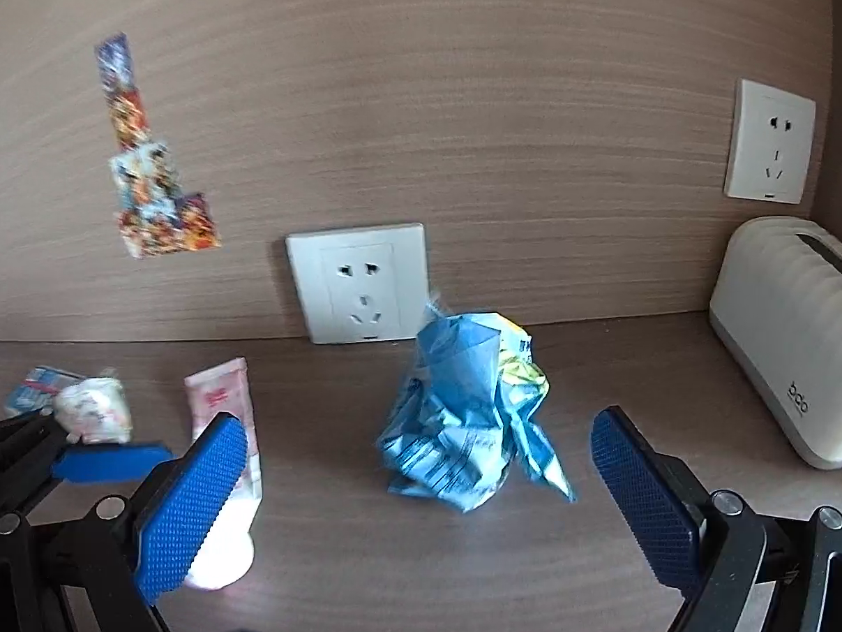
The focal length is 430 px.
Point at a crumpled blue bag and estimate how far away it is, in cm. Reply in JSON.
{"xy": [462, 427], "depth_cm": 15.6}
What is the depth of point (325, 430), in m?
0.24
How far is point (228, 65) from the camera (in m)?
0.20
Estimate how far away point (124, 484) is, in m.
0.19
